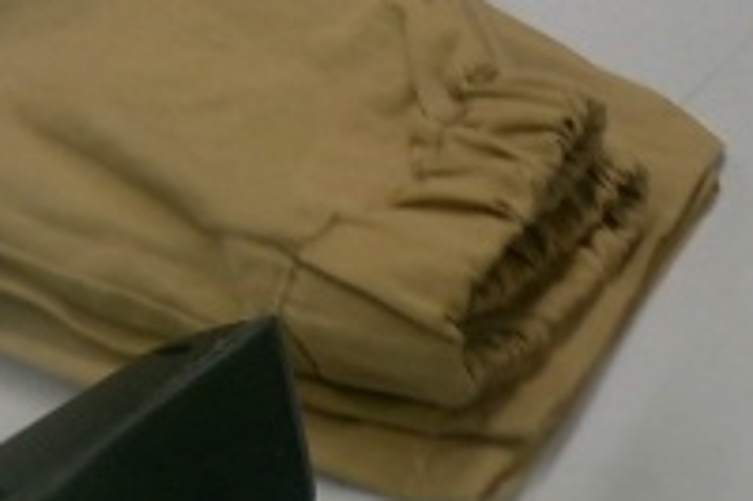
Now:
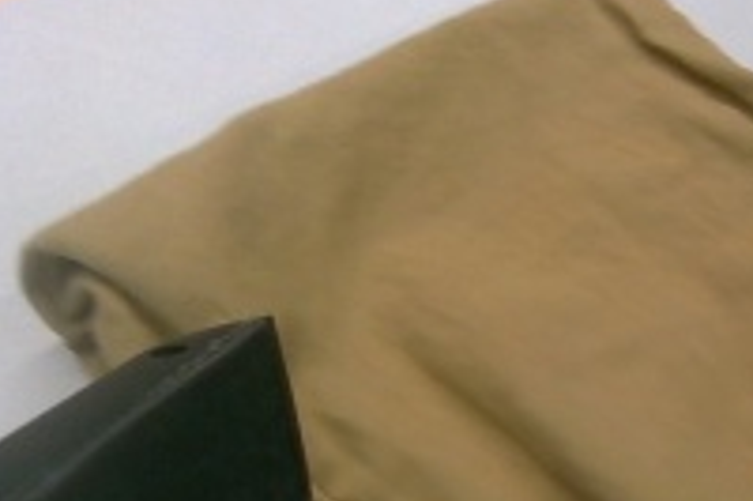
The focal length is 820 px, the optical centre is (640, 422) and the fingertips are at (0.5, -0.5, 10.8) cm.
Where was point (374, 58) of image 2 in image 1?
out of view
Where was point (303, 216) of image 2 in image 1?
out of view
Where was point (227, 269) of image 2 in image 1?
out of view
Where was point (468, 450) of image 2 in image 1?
[56, 171]
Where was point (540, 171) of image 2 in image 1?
out of view
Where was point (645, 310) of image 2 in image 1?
[240, 77]
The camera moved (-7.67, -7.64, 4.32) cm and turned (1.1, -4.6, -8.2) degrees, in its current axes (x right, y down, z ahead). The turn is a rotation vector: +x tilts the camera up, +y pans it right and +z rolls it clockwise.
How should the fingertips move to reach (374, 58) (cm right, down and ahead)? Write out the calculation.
Same point in image 1: out of view, so can't triangulate
Estimated depth ≈ 20.6 cm
Right of the camera = (x - centre x) * depth / focal length = (374 - 640) * 20.6 / 820 = -6.7 cm
Down from the camera = (y - centre y) * depth / focal length = (58 - 422) * 20.6 / 820 = -9.1 cm
From the fingertips = (right, down, depth) - fingertips = (-6.7, -9.1, 20.6) - (0.5, -0.5, 10.8) = (-7.2, -8.6, 9.8) cm
Is that point where the fingertips would close? no
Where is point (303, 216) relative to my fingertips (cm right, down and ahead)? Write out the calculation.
Same point in image 1: out of view, so can't triangulate
Estimated depth ≈ 18.1 cm
Right of the camera = (x - centre x) * depth / focal length = (303 - 640) * 18.1 / 820 = -7.4 cm
Down from the camera = (y - centre y) * depth / focal length = (216 - 422) * 18.1 / 820 = -4.5 cm
From the fingertips = (right, down, depth) - fingertips = (-7.4, -4.5, 18.1) - (0.5, -0.5, 10.8) = (-7.9, -4.0, 7.3) cm
Is that point where the fingertips would close? no
